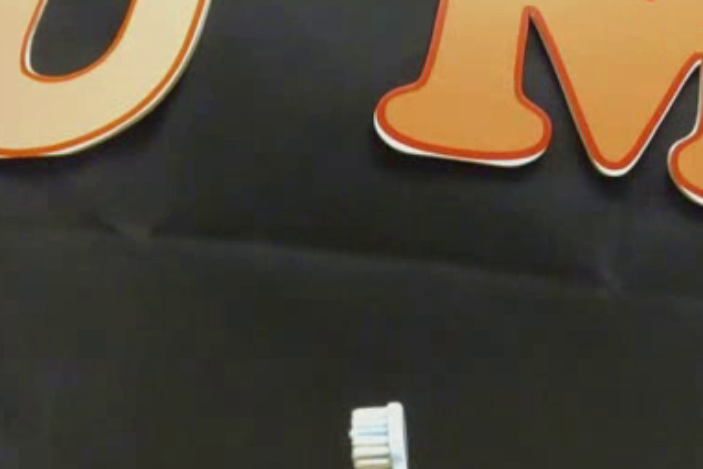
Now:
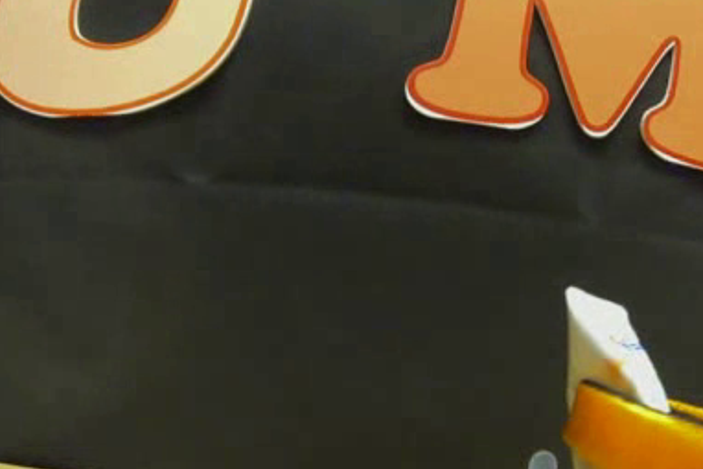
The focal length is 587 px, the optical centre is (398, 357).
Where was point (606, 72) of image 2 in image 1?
[620, 95]
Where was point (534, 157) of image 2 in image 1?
[537, 202]
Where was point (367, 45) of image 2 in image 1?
[332, 68]
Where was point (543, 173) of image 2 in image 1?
[549, 223]
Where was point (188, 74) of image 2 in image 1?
[129, 107]
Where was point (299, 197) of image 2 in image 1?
[248, 252]
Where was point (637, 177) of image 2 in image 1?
[668, 227]
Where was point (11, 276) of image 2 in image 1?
out of view
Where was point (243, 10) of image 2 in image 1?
[193, 34]
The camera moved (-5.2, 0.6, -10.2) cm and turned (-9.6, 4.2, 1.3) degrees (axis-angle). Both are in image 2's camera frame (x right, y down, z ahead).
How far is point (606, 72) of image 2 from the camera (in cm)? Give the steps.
Match in image 1: (620, 95)
Lens distortion: too large to triangulate
Depth ≈ 44.9 cm
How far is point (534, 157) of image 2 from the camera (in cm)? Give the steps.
Match in image 1: (537, 202)
Lens distortion: too large to triangulate
Depth ≈ 47.5 cm
